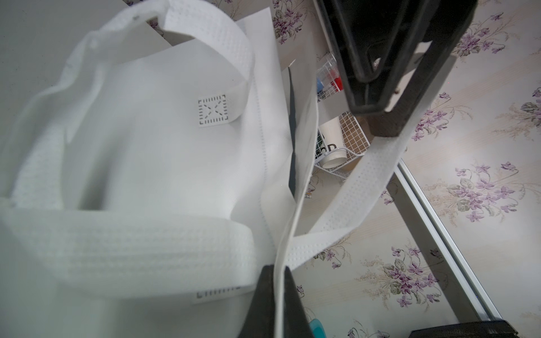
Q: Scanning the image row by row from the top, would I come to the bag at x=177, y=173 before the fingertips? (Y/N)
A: Y.
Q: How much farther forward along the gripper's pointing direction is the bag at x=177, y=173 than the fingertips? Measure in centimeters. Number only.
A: 4.3
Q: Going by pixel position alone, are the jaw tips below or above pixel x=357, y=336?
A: Above.
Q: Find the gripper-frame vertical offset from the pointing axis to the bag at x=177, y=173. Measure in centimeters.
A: 3.1 up
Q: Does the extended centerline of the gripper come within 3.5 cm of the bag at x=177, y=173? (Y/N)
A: N.
